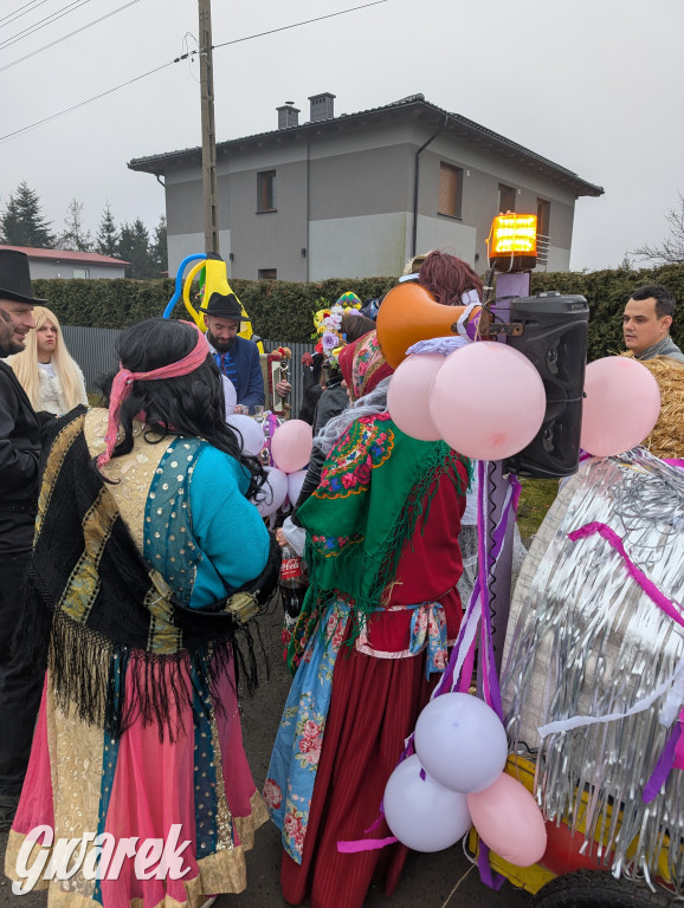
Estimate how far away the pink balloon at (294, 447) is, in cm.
281.8
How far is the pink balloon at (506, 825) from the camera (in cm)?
143.6
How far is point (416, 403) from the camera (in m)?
1.548
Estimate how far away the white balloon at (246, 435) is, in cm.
259.0
